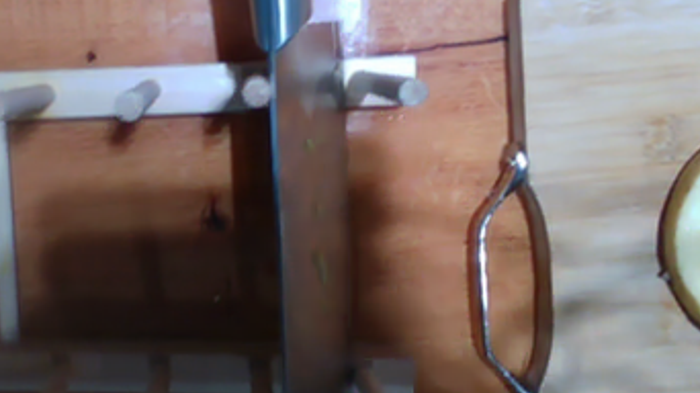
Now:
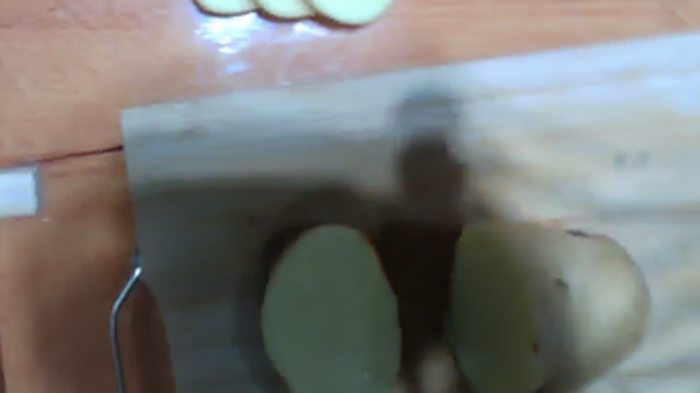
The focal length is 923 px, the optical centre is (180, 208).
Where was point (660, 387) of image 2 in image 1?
out of view
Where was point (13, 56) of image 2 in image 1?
out of view
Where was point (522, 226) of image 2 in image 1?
out of view
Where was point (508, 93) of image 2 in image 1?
out of view
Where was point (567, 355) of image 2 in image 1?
out of view
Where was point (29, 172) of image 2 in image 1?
[407, 57]
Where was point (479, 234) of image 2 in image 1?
out of view
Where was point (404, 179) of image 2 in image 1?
out of view
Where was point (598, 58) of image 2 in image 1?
out of view
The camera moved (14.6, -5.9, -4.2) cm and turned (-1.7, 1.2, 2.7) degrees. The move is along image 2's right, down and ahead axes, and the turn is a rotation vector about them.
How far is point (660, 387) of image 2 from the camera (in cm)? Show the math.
Match in image 1: out of view, so can't triangulate
Estimated depth ≈ 41.9 cm
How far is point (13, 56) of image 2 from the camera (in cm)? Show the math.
Match in image 1: out of view, so can't triangulate
Estimated depth ≈ 41.7 cm
